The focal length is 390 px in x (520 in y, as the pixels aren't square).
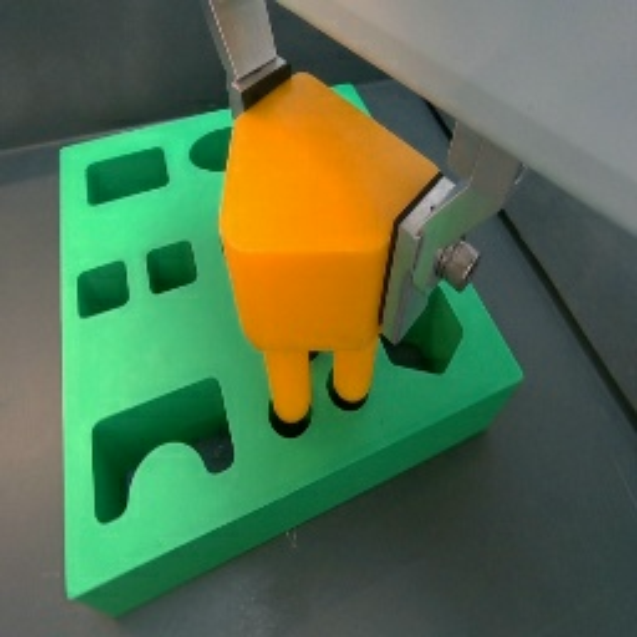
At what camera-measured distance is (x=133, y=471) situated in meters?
0.217

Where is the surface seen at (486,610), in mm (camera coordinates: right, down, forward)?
(92, 116, 202)

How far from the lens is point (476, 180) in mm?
94

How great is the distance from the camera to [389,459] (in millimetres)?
203

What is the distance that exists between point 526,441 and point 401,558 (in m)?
0.102

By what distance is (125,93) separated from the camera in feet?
1.170

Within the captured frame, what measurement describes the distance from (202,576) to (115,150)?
22.2 centimetres

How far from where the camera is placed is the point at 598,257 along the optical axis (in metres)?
0.279

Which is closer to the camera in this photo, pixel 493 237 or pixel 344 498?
pixel 344 498

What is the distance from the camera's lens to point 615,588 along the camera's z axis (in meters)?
0.210

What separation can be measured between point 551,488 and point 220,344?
0.207 m

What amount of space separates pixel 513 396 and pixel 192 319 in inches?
8.30

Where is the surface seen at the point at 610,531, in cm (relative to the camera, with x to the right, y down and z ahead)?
(17.4, 9.3, 22.4)

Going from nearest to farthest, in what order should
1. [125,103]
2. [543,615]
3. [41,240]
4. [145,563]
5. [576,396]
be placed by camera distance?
[145,563] < [543,615] < [576,396] < [41,240] < [125,103]

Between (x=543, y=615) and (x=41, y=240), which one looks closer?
(x=543, y=615)

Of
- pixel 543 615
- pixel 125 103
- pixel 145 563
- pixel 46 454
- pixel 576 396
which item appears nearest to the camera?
pixel 145 563

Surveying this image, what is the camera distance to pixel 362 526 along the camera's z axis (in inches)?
8.60

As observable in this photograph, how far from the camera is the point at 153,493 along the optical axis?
17.2 cm

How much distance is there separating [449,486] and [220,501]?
13.7 cm

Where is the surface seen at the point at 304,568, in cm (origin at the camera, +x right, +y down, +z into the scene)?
(-0.3, 10.1, 20.7)

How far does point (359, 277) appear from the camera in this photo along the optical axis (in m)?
0.114

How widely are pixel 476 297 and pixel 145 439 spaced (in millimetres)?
199
